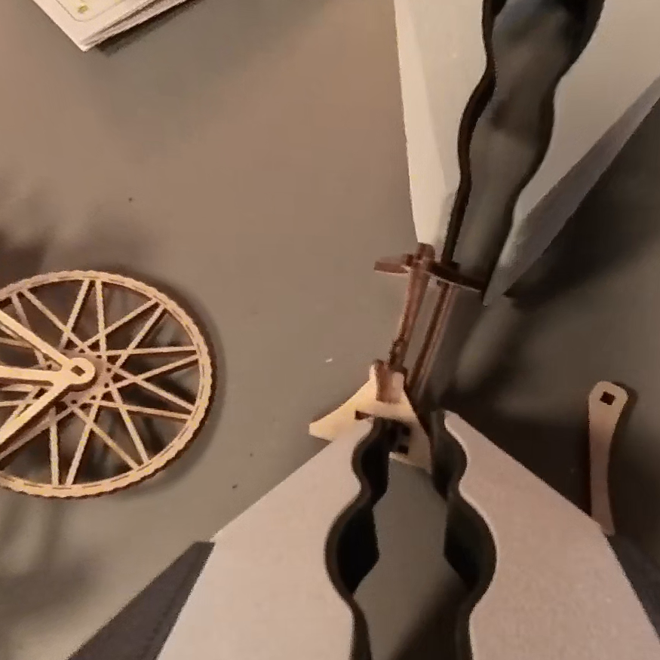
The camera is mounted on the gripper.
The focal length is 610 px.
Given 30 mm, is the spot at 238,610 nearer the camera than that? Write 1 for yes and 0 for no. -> 0
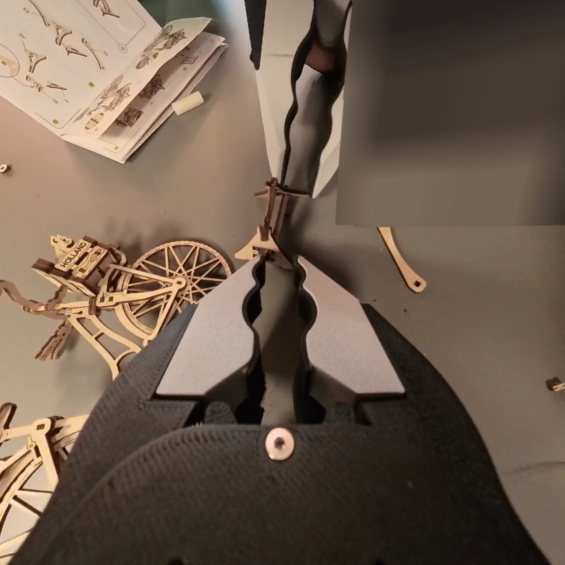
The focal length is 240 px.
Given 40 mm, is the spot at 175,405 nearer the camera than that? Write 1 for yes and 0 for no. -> 0
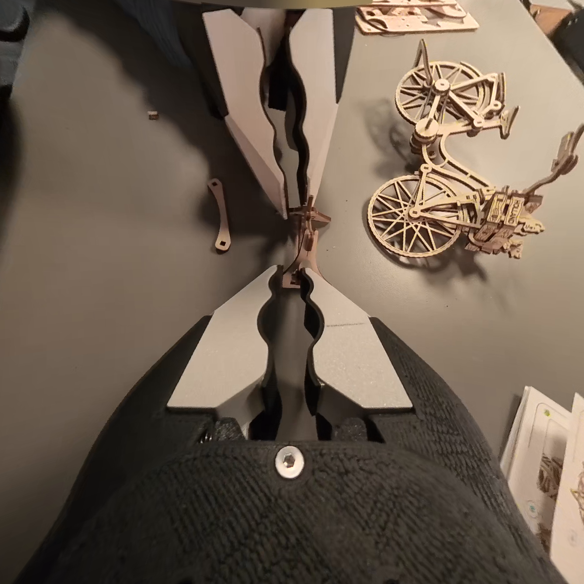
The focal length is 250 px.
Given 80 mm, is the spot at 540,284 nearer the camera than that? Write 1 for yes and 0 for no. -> 0
